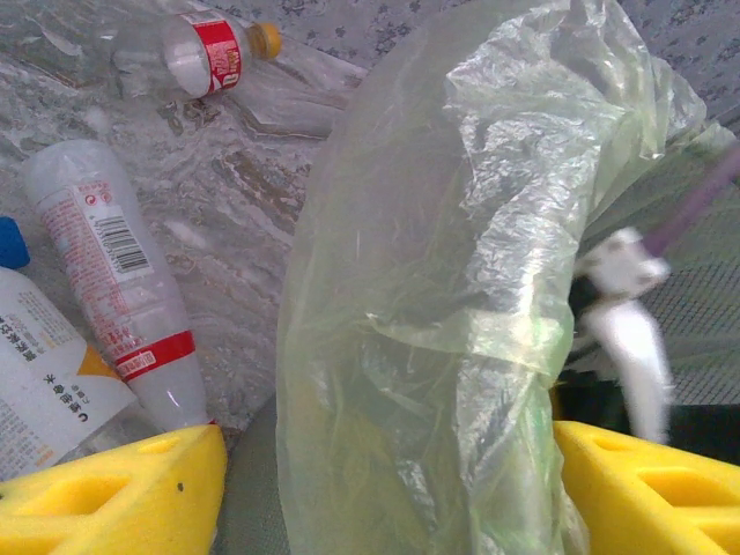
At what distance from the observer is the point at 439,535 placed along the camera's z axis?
6.1 centimetres

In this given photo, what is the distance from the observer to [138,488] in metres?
0.065

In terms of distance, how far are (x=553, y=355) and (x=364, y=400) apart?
1.16 inches

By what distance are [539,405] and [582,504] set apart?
2.6cm

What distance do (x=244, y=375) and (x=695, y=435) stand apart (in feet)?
0.887

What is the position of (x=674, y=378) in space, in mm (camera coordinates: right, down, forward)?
(165, 55, 248)

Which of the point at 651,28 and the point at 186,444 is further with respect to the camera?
the point at 651,28

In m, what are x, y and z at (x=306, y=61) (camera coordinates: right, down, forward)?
(-0.074, -0.233, 0.487)

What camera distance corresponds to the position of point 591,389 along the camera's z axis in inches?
7.49

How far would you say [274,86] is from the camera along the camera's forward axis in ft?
1.476

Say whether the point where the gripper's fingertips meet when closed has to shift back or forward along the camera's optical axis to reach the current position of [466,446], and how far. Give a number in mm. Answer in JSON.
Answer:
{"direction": "back", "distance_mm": 32}

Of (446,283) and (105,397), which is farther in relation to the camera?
(105,397)

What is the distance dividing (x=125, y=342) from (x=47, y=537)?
0.226 metres

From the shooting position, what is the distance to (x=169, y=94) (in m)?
0.384

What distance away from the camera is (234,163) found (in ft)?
1.284

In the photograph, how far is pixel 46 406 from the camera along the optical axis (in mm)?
208

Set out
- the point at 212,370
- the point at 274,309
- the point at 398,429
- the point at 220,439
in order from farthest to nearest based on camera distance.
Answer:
the point at 274,309
the point at 212,370
the point at 220,439
the point at 398,429

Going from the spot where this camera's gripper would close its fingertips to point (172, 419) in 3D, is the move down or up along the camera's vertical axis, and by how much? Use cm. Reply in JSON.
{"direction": "down", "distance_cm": 4.9}

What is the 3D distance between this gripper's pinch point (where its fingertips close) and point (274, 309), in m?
0.280

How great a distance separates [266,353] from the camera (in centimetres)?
34.3

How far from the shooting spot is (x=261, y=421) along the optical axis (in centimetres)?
31.4

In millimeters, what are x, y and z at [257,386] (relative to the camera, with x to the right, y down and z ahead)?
(-86, 79, 330)

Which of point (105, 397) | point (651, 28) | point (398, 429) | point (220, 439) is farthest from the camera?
point (651, 28)

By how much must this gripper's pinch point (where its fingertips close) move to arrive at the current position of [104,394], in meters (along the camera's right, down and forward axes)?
(-0.139, 0.024, 0.136)

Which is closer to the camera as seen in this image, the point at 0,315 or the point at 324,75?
the point at 0,315
